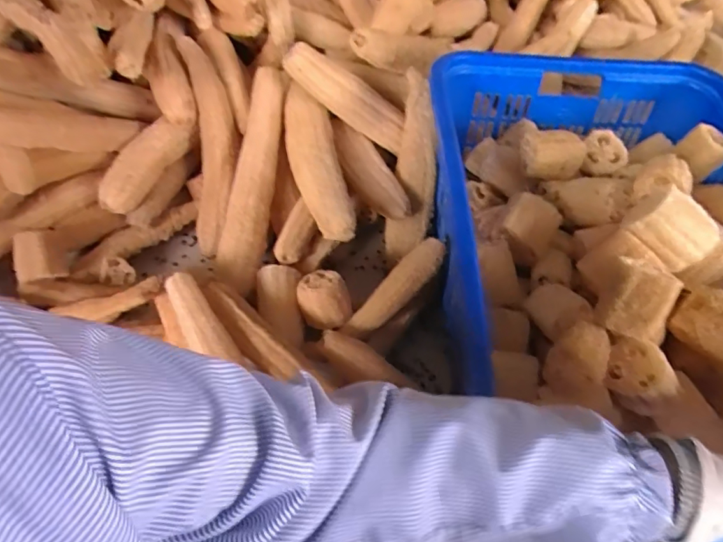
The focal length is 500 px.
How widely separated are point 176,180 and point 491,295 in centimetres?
75.3

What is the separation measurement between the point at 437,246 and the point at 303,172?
0.300 metres

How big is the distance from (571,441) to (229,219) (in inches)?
32.72

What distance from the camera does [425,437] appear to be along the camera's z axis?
0.279 meters

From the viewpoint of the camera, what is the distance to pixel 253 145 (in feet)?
3.370

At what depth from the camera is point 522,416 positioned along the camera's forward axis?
0.298 metres

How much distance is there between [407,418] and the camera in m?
0.286

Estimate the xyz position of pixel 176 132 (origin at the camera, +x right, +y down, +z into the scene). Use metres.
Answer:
(-0.385, -0.288, 1.096)

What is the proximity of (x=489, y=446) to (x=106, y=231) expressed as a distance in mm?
1023

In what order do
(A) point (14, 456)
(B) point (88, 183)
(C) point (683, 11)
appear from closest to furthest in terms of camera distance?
(A) point (14, 456), (B) point (88, 183), (C) point (683, 11)

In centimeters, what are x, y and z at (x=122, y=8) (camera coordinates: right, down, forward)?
(-47.0, -51.9, 105.6)

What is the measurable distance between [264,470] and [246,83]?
3.413ft

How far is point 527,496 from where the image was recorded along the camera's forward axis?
271mm

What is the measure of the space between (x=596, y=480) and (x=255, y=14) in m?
1.131

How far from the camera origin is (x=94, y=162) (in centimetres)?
106.9

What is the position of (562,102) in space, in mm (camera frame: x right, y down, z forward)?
(420, -348, 1036)

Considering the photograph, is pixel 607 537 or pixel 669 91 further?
pixel 669 91

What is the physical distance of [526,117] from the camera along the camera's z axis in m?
1.071

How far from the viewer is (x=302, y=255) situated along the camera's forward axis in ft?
3.392

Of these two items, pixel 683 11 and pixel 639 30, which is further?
pixel 683 11

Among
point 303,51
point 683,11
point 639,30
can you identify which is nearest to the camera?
point 303,51

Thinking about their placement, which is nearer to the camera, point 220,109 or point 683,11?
point 220,109

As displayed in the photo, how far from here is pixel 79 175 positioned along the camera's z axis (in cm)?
108.1
